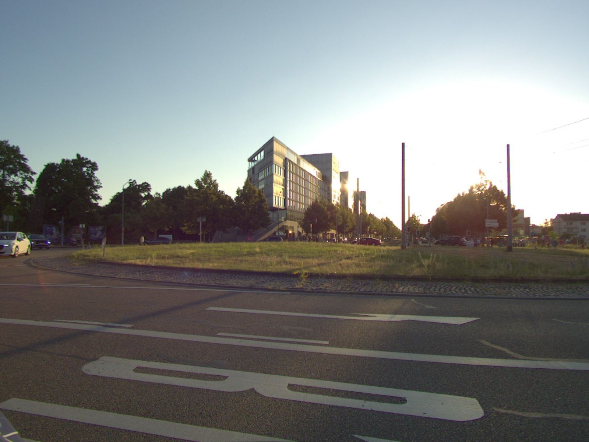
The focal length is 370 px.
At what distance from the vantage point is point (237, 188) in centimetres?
7178

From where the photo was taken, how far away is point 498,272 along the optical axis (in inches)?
428

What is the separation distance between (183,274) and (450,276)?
26.1ft

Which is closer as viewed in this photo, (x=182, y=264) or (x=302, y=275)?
(x=302, y=275)

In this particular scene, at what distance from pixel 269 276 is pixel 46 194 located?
67.2 meters

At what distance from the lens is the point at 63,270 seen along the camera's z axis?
13001mm

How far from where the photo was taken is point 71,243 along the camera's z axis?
53071mm

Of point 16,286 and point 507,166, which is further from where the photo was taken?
point 507,166

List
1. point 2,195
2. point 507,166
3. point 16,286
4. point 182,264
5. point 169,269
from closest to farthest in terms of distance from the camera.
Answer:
1. point 16,286
2. point 169,269
3. point 182,264
4. point 507,166
5. point 2,195

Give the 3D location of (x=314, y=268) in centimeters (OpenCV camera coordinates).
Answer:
(64, 152, 1217)

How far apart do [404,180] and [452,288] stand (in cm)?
2252

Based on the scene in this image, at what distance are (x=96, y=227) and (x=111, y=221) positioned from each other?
2.96 meters

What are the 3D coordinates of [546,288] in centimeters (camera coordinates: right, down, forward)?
(605, 158, 924)

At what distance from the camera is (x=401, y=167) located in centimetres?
3041

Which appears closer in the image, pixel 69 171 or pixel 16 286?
pixel 16 286

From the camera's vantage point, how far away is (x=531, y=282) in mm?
10322

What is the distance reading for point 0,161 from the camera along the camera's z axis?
66455 millimetres

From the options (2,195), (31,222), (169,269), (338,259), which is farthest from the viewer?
(2,195)

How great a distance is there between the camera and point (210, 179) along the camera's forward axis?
67345 mm

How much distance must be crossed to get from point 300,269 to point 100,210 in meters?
75.1

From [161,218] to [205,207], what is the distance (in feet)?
30.2

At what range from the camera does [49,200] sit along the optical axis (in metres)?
61.8

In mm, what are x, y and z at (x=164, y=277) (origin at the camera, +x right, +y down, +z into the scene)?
(-3942, 1650, 10899)
